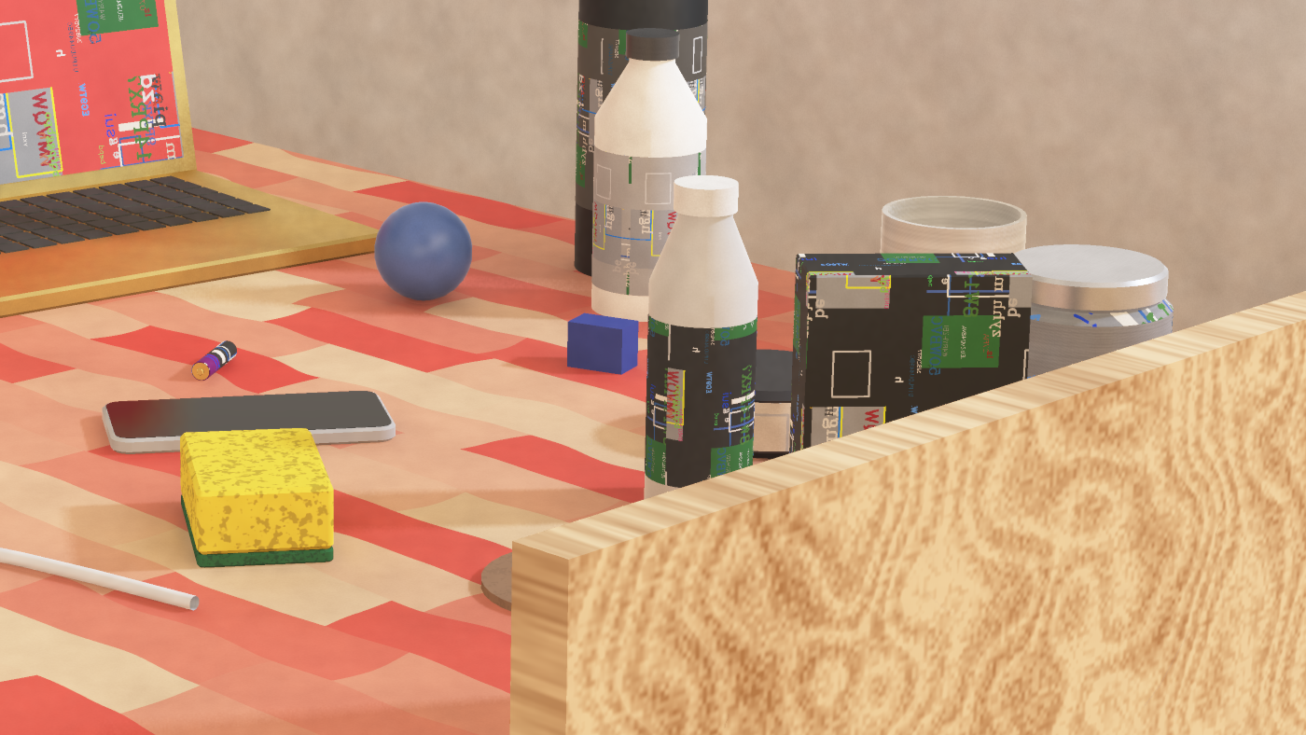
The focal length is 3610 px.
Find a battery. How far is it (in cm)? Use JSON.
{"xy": [214, 360], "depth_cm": 190.9}
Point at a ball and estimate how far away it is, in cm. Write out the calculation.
Location: (423, 251)
Endpoints: (374, 251), (471, 251)
Span in the image = 471 − 374 = 97 px
True span ≈ 5.5 cm
Distance from the camera = focal length × true span / span in the image = 3610 × 5.5 / 97 = 204.7 cm
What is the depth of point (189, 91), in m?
2.857
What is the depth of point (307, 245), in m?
2.142
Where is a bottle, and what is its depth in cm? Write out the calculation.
Location: (701, 342)
Endpoints: (647, 336), (755, 339)
Span in the image = √((755 − 647)² + (339 − 336)²) = 108 px
True span ≈ 5.1 cm
Distance from the camera = focal length × true span / span in the image = 3610 × 5.1 / 108 = 170.5 cm
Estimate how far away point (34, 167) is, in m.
2.253
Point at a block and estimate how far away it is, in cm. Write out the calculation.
Location: (603, 343)
Endpoints: (599, 370), (606, 317)
Span in the image = √((606 − 599)² + (370 − 317)²) = 53 px
True span ≈ 2.9 cm
Distance from the camera = focal length × true span / span in the image = 3610 × 2.9 / 53 = 197.5 cm
